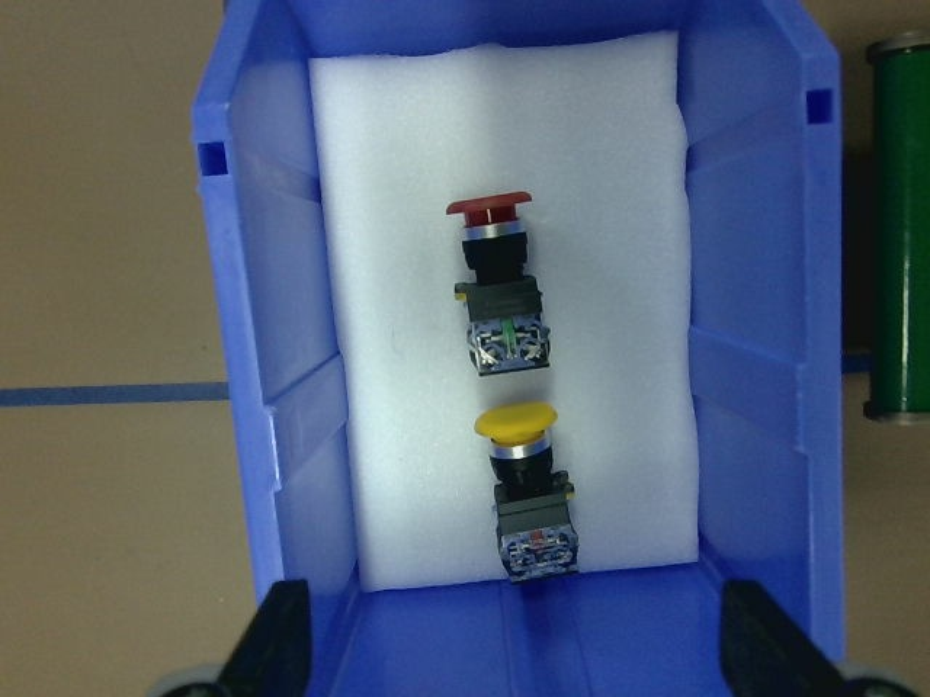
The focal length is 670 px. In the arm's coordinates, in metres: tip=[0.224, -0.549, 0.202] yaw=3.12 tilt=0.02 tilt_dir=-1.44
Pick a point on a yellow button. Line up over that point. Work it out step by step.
Yellow button: pixel (515, 424)
Going straight down, the gripper lands at: (499, 448)
Offset right in the picture ≈ 0.008 m
Offset up in the picture ≈ 0.011 m
Picture right, in the arm's axes = (cos(yaw), sin(yaw)) = (cos(3.12), sin(3.12)) = (-1.000, 0.022)
Picture up, in the arm's axes = (-sin(yaw), cos(yaw)) = (-0.022, -1.000)
Move = offset right × picture right + offset up × picture up = 0.008 × (-1.000, 0.022) + 0.011 × (-0.022, -1.000) = (-0.008, -0.011) m
New position = tip + move = (0.224, -0.549) + (-0.008, -0.011) = (0.216, -0.560) m
Length of the move = √((-0.008)² + (-0.011)²) = 0.014 m
Lined up before the move (within 0.02 m)? 0.014 < 0.02, so yes
